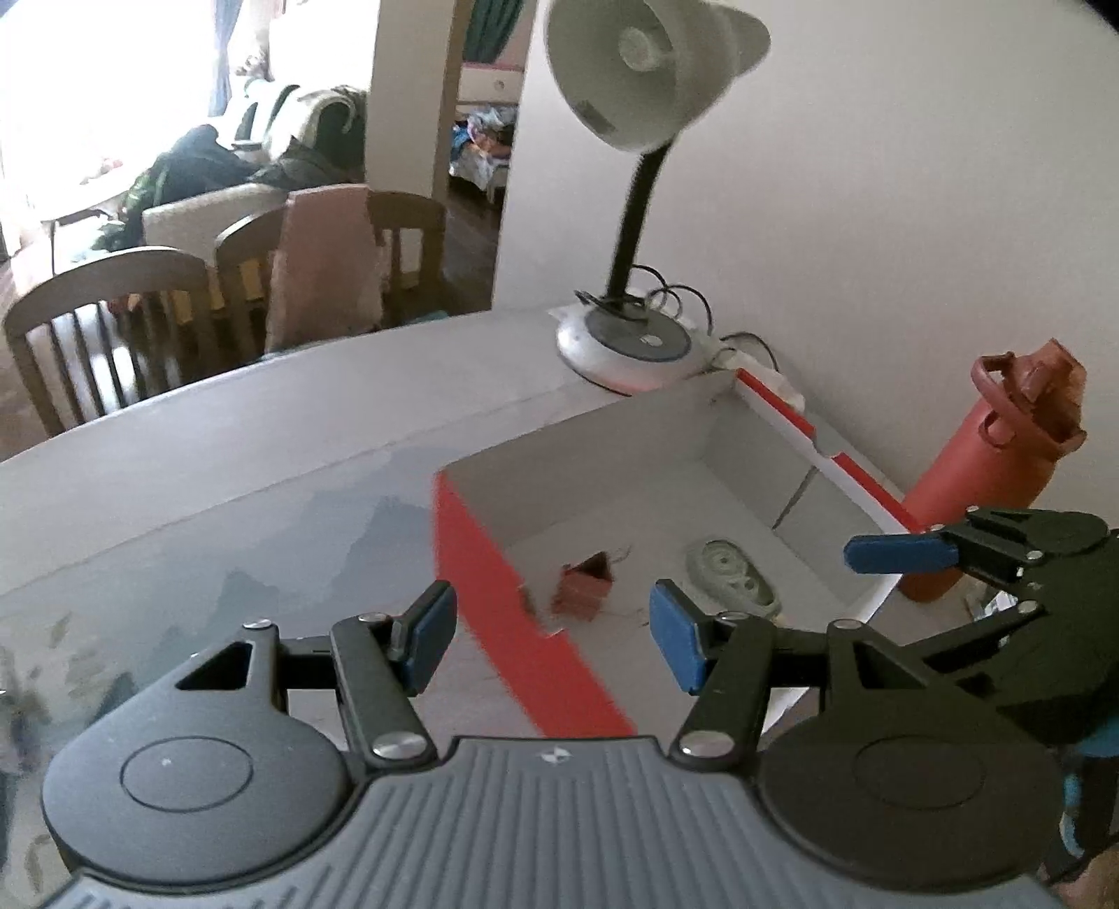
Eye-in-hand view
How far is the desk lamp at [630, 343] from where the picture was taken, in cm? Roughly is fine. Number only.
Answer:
54
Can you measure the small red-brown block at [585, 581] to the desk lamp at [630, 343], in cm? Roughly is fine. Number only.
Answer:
32
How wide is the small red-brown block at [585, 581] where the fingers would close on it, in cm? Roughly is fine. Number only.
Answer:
3
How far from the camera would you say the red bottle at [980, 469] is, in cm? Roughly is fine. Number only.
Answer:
30
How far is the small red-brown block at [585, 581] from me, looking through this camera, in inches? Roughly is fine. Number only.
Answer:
12
